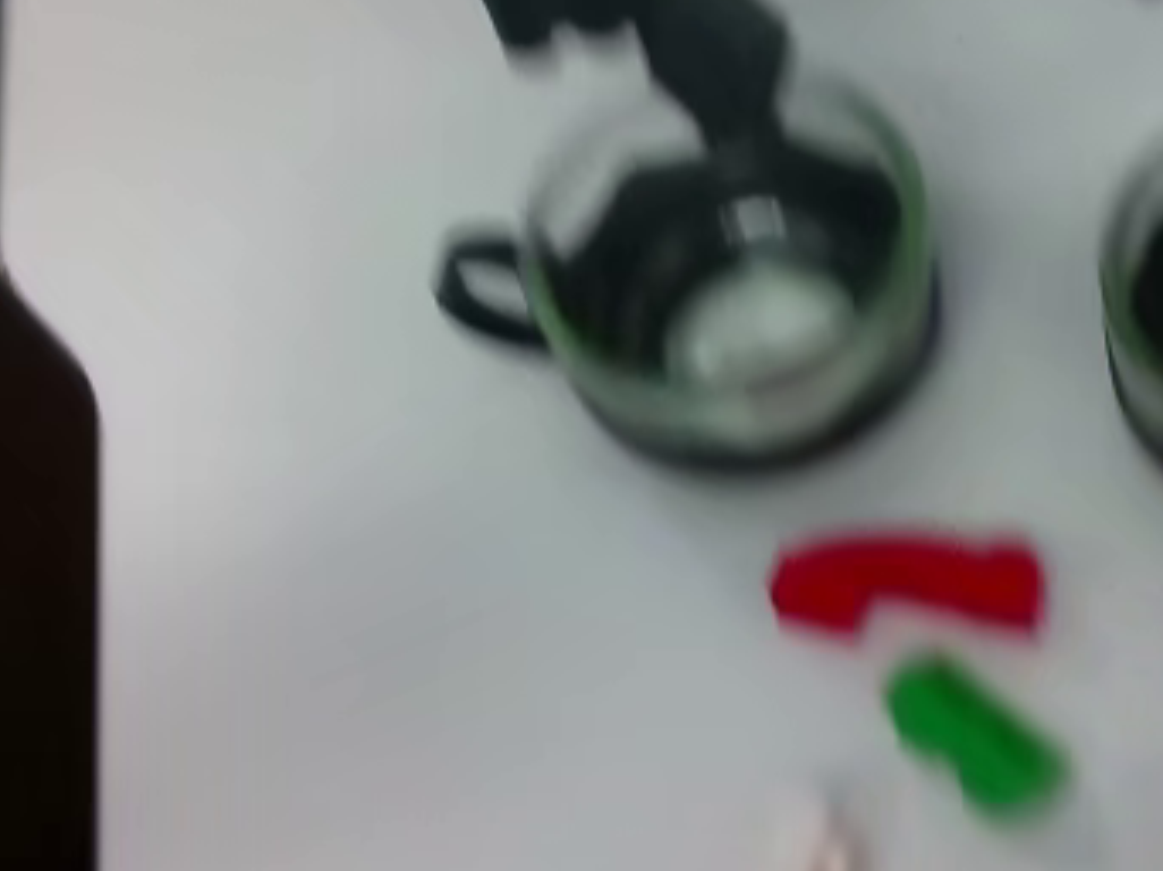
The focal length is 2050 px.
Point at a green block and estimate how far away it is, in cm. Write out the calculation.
Pixel: (943, 712)
Endpoints: (897, 670), (1046, 805)
Apparent size = sqrt((1046 - 897)**2 + (805 - 670)**2) = 201 px
Actual size ~ 3.3 cm
Distance from the camera = focal length * actual size / apparent size = 2050 * 3.3 / 201 = 33.7 cm
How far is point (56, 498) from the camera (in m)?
1.053
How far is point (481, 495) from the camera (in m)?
0.408
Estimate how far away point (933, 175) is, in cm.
43.0
